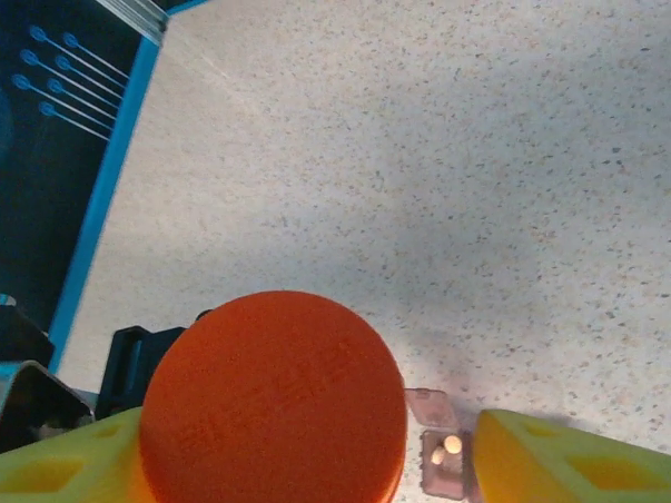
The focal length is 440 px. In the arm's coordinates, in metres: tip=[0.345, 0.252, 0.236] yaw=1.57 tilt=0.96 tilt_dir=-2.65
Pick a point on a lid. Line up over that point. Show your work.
Lid: pixel (274, 428)
Spot straight below the gripper: (323, 433)
Error right in the image ~ 0.005 m (as if seen from straight overhead; perspective puts the point's pixel left of the landing spot)
Error up in the image ~ 0.001 m
Image right, in the arm's axes = (cos(yaw), sin(yaw)) = (cos(1.57), sin(1.57)) = (0.001, 1.000)
Image up, in the arm's axes = (-sin(yaw), cos(yaw)) = (-1.000, 0.001)
Move = error right * image right + error up * image up = 0.005 * (0.001, 1.000) + 0.001 * (-1.000, 0.001) = (-0.001, 0.005) m
Goal = tip + move = (0.345, 0.252) + (-0.001, 0.005) = (0.344, 0.257) m
Length of the move = sqrt((-0.001)**2 + 0.005**2) = 0.005 m
Lined up before the move (within 0.02 m)? 0.005 < 0.02, so yes
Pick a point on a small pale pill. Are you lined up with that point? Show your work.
Small pale pill: pixel (452, 444)
Spot straight below the gripper: (323, 433)
Error right in the image ~ -0.042 m (as if seen from straight overhead; perspective puts the point's pixel right of the landing spot)
Error up in the image ~ -0.009 m
Image right, in the arm's axes = (cos(yaw), sin(yaw)) = (cos(1.57), sin(1.57)) = (0.001, 1.000)
Image up, in the arm's axes = (-sin(yaw), cos(yaw)) = (-1.000, 0.001)
Move = error right * image right + error up * image up = -0.042 * (0.001, 1.000) + (-0.009) * (-1.000, 0.001) = (0.009, -0.042) m
Goal = tip + move = (0.345, 0.252) + (0.009, -0.042) = (0.354, 0.210) m
Length of the move = sqrt(0.009**2 + (-0.042)**2) = 0.043 m
Lined up (within 0.02 m)? 0.043 >= 0.02, so no
